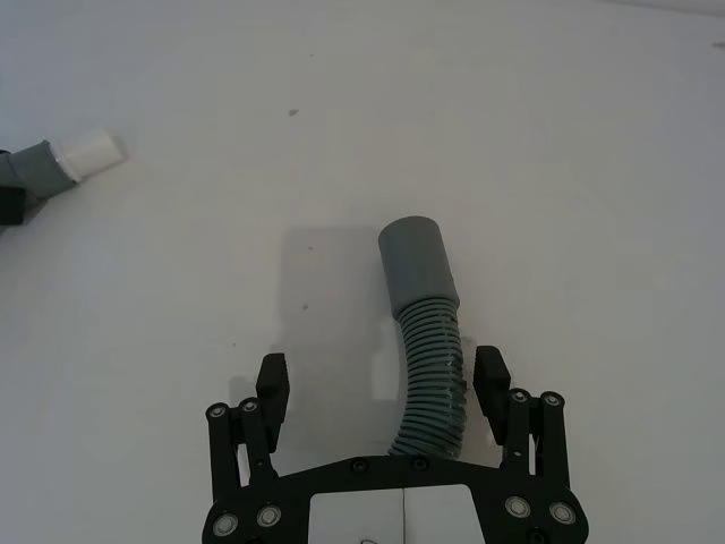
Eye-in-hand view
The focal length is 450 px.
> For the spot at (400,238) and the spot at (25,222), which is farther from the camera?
The spot at (25,222).
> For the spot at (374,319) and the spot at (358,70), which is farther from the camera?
The spot at (358,70).
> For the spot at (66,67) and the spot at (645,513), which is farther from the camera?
The spot at (66,67).
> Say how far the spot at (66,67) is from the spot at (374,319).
0.26 meters.
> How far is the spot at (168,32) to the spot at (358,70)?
0.13 meters.
